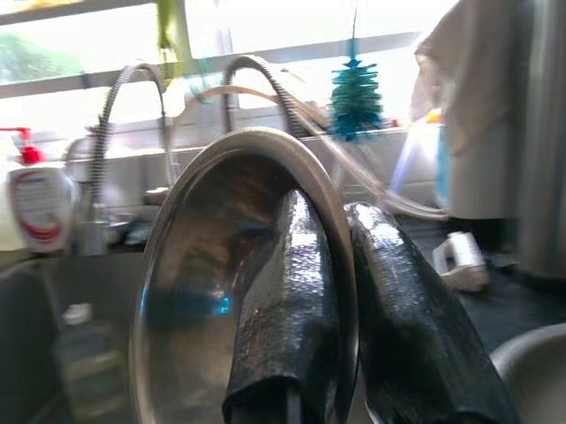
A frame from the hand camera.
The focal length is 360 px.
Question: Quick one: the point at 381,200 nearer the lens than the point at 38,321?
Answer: Yes.

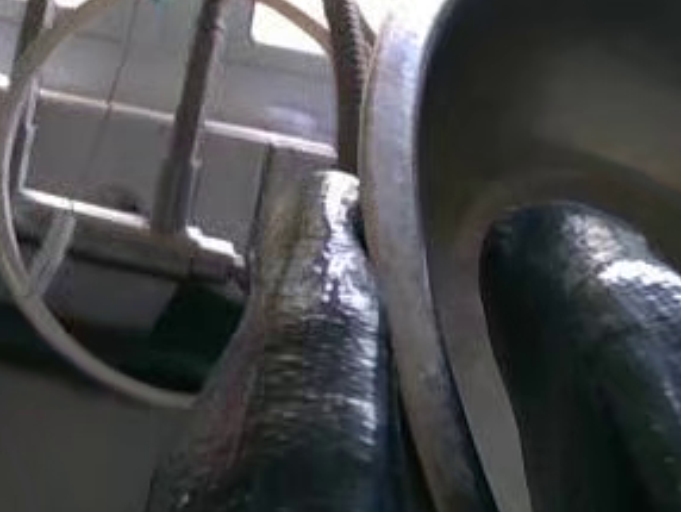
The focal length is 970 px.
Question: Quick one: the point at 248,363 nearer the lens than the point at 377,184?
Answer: Yes.

